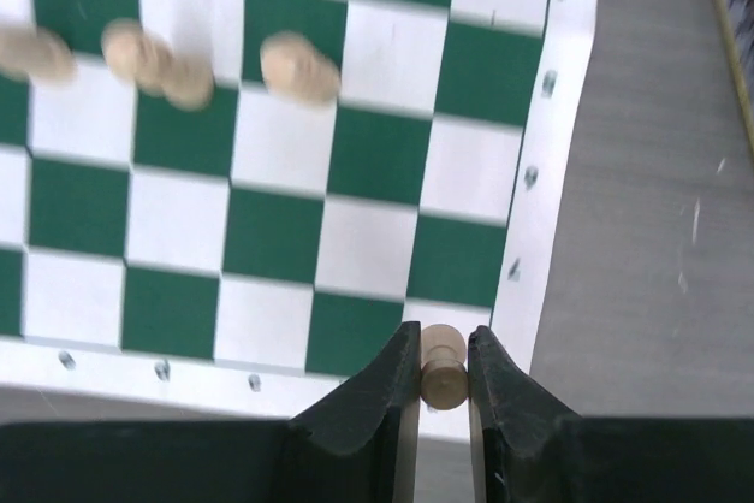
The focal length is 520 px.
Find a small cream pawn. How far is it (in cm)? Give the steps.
Pixel: (298, 69)
Edge pixels: (291, 97), (308, 41)
Apparent size = √((308 − 291)² + (97 − 41)²) = 59 px
Actual size ≈ 1.8 cm
Depth = focal length × actual size ÷ apparent size = 520 × 1.8 ÷ 59 = 15.9 cm
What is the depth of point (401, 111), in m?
0.20
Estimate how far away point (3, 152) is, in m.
0.19
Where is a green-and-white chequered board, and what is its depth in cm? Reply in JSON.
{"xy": [224, 240], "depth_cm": 20.5}
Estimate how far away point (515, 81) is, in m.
0.20
